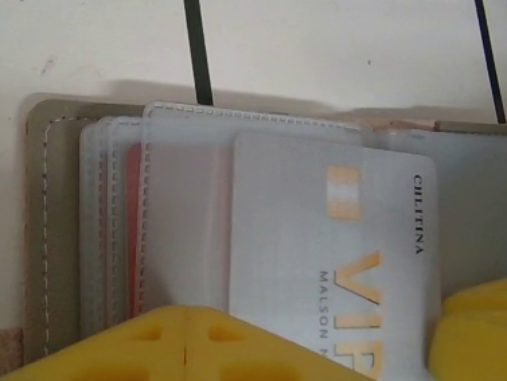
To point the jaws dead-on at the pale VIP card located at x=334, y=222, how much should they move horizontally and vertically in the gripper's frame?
It needs 1.2 in right and 0.3 in up.
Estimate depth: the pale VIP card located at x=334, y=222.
The pale VIP card located at x=334, y=222 sits about 4.3 in away.
